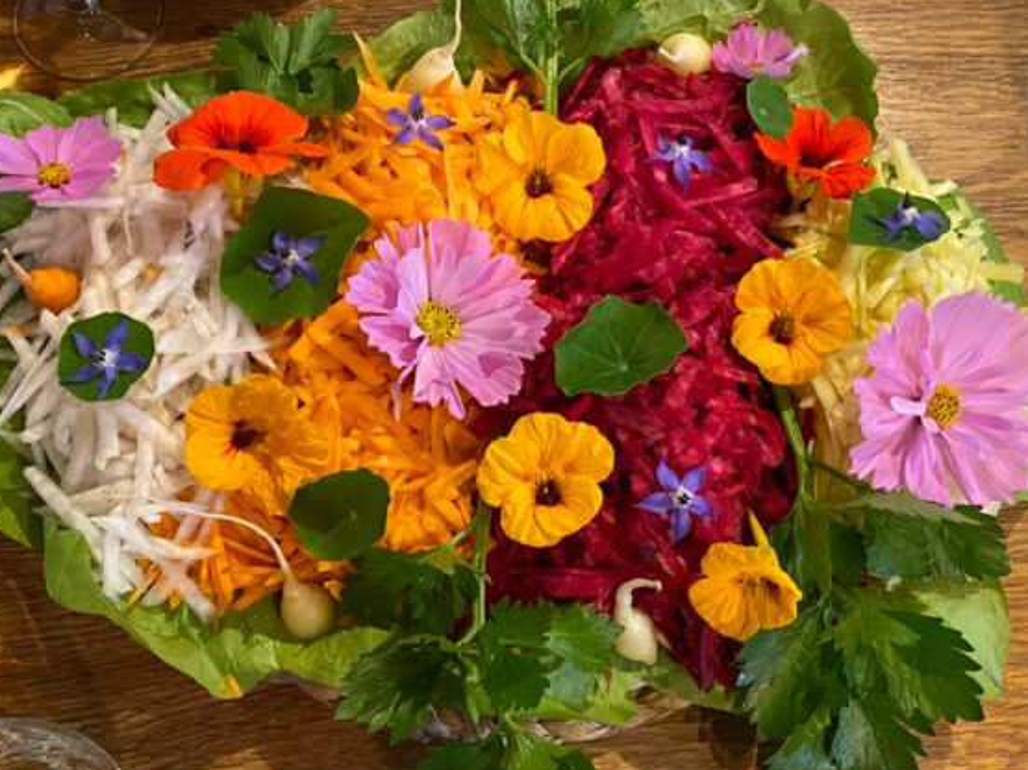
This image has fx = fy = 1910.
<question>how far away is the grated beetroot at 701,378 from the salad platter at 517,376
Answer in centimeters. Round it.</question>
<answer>Somewhere around 7 cm.</answer>
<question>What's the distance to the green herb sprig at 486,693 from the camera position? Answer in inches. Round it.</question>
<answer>24 in or so.</answer>
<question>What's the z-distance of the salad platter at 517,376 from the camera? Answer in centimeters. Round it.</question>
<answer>Its depth is about 65 cm.</answer>
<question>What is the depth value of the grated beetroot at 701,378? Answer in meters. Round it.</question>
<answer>It's about 0.67 m away.</answer>
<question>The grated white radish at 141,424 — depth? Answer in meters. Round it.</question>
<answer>Somewhere near 0.66 m.</answer>
